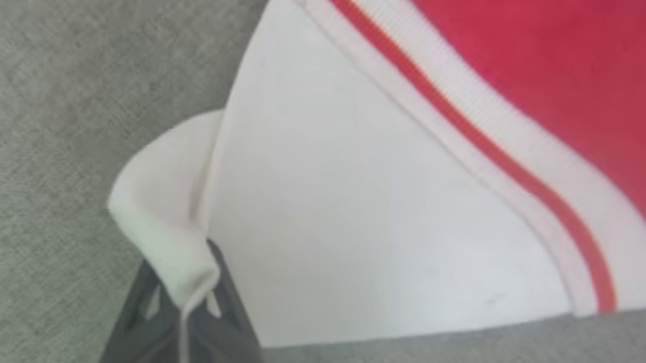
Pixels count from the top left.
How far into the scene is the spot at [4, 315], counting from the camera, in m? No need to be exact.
Roughly 0.11 m.
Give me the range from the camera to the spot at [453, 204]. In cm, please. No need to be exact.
I'd estimate 14 cm.
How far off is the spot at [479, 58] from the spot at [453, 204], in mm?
My estimate is 38 mm.
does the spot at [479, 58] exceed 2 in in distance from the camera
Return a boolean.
true
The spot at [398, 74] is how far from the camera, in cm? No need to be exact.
It's about 14 cm away.
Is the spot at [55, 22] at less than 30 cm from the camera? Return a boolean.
true
